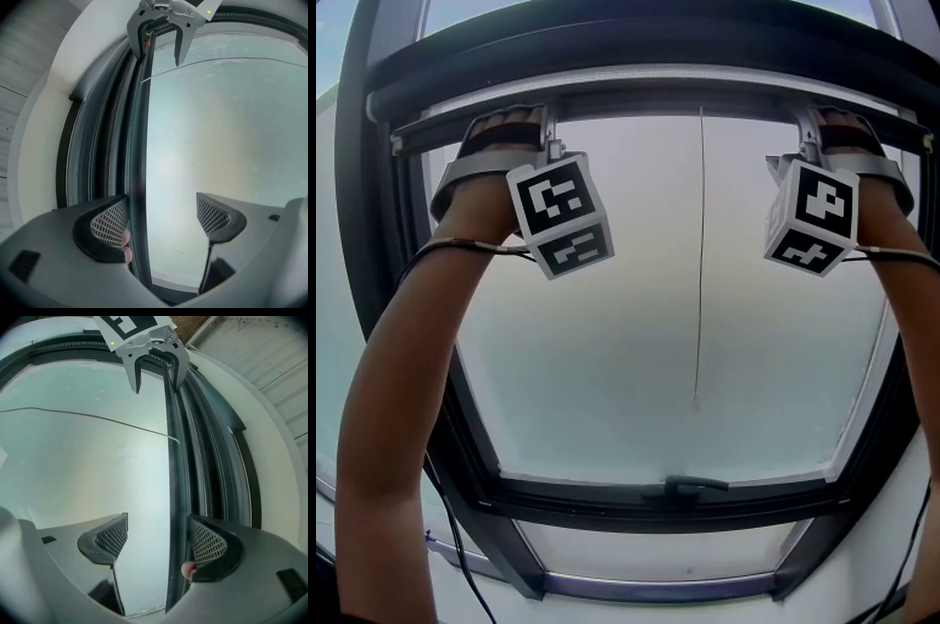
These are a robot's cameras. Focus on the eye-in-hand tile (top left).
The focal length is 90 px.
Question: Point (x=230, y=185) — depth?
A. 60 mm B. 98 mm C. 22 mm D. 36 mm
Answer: B.

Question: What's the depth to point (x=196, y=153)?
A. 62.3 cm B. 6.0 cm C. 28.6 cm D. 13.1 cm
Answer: D.

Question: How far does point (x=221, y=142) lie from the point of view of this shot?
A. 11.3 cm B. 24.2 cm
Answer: A.

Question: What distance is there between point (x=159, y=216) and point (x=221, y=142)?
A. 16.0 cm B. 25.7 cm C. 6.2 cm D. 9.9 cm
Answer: A.

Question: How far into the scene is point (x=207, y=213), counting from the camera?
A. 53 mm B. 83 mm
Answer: A.

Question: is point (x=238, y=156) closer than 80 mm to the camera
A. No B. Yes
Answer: A.

